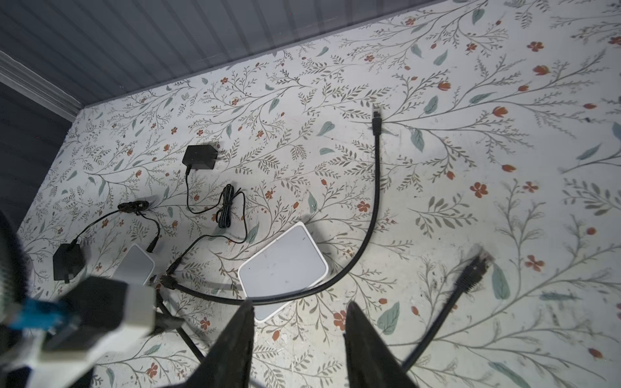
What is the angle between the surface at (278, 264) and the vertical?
about 89°
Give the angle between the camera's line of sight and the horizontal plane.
about 63°
